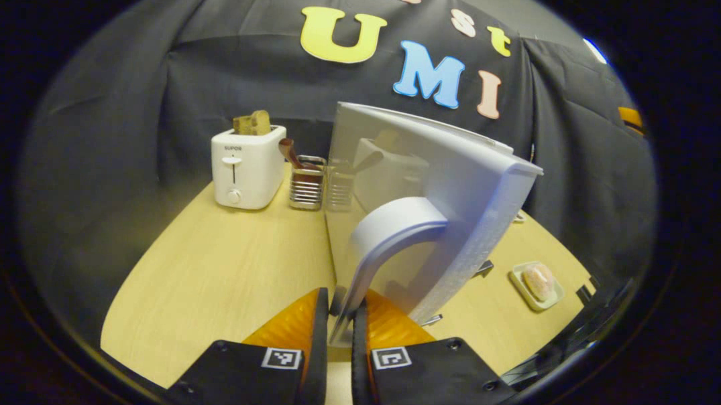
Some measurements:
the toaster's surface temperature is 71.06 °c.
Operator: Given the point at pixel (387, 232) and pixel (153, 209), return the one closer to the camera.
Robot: The point at pixel (387, 232) sits closer.
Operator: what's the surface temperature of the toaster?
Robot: 71.06 °c
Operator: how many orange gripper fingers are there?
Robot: there are two orange gripper fingers.
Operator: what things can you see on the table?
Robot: a toaster, a metal holder, a big white object with a handle, a small dish
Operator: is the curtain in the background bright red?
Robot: no, the curtain is dark grey or black.
